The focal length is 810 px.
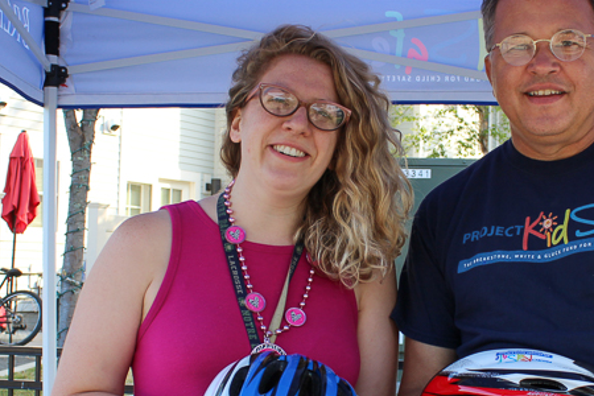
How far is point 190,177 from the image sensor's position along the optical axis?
19095 millimetres

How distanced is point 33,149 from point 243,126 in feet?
49.8

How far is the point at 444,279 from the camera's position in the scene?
213 cm

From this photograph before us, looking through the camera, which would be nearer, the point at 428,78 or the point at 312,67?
the point at 312,67

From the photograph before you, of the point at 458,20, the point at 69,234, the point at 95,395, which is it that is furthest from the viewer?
the point at 69,234

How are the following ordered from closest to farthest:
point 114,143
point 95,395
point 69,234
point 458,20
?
point 95,395, point 458,20, point 69,234, point 114,143

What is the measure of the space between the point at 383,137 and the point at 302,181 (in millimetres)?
286

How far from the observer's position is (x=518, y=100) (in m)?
2.02

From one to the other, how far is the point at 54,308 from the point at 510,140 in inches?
105

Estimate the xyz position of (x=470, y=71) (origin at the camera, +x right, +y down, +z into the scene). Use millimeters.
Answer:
(919, -664, 4240)

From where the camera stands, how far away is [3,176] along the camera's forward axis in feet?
48.8

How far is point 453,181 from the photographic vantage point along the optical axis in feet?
7.50

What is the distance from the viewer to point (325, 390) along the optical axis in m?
1.68

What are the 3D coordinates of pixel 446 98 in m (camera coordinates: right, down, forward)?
(0.82, -0.54, 4.37)

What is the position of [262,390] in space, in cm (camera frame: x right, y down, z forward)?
(-7, 39, 163)

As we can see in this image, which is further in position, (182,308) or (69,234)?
(69,234)

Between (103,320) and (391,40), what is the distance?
110 inches

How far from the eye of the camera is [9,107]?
15014 mm

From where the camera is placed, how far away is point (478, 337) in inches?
77.2

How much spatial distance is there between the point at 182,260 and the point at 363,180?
52 cm

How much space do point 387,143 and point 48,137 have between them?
2492 millimetres

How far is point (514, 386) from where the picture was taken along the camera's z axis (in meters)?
1.73

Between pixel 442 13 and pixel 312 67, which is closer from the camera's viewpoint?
pixel 312 67
